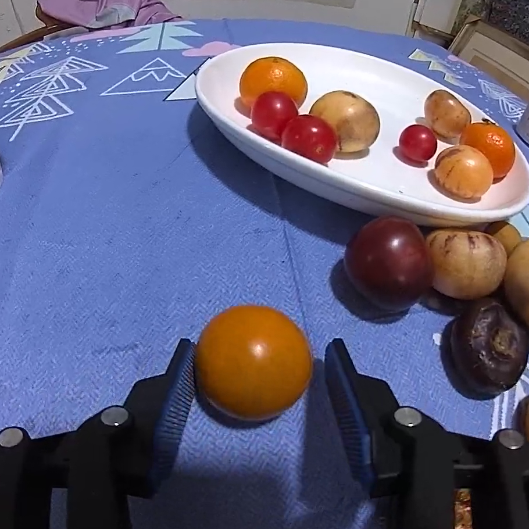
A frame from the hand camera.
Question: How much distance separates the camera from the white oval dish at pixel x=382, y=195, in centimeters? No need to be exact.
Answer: 15

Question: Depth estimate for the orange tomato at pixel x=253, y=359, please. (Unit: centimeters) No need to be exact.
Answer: 10

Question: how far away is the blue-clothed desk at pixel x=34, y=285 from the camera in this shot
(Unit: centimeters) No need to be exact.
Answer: 14

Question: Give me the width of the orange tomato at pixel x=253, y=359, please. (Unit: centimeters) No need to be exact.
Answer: 4

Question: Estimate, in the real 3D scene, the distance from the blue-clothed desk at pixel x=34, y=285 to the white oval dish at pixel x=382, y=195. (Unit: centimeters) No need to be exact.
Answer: 16

